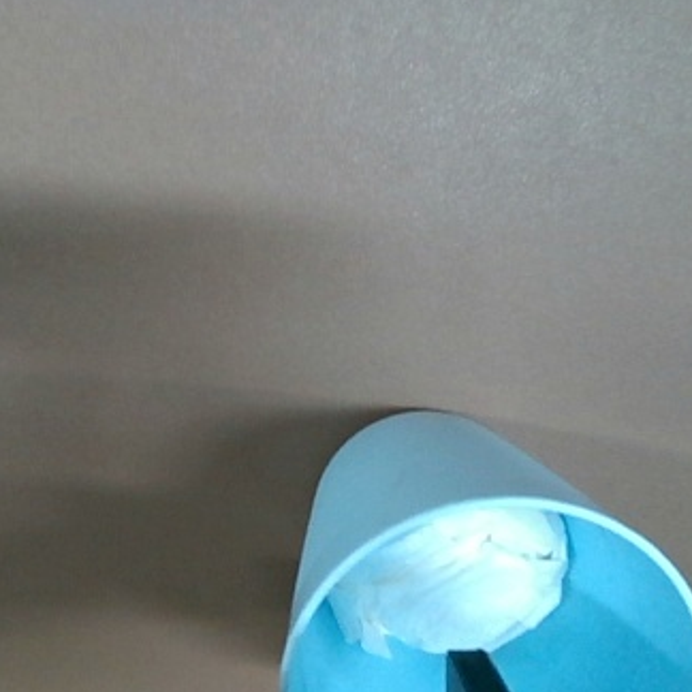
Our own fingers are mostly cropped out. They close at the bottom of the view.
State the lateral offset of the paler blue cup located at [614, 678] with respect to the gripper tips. right 76 millimetres
